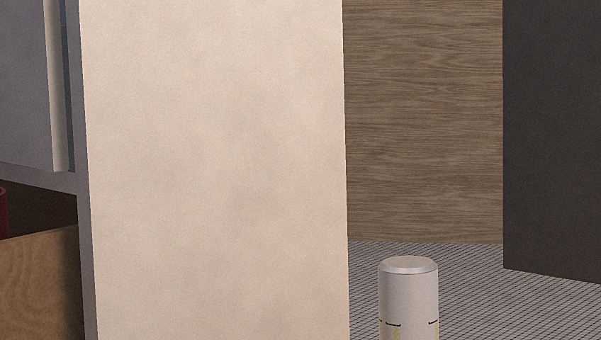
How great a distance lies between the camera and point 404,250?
14.449ft

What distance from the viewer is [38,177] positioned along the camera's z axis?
92.2 centimetres

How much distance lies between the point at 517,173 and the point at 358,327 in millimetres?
2487

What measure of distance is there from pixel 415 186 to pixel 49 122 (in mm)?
3629

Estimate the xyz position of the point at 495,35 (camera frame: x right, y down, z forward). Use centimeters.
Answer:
(61.1, -42.2, 432.2)

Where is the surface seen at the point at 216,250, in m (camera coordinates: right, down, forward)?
(-0.059, 0.056, 0.963)

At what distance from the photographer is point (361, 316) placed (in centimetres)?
369.8

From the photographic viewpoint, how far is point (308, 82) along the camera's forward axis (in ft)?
3.31

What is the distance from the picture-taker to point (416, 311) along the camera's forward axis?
1202 millimetres

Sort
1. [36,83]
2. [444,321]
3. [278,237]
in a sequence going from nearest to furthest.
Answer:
1. [36,83]
2. [278,237]
3. [444,321]

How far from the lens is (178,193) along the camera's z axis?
933 mm

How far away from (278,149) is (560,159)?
10.11 inches

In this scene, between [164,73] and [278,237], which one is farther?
[278,237]

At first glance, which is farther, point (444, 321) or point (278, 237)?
point (444, 321)

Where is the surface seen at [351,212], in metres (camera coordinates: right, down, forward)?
(0.169, 0.138, 4.535)

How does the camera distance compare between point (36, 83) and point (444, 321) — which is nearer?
point (36, 83)

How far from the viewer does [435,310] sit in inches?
47.84

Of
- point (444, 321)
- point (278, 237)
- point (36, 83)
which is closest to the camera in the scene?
point (36, 83)

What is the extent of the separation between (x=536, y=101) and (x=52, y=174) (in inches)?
16.44

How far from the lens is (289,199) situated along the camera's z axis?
1.01m

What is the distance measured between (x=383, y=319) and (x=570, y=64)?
286mm

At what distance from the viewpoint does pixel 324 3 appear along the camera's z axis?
1011 millimetres

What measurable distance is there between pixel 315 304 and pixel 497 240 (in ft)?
11.35
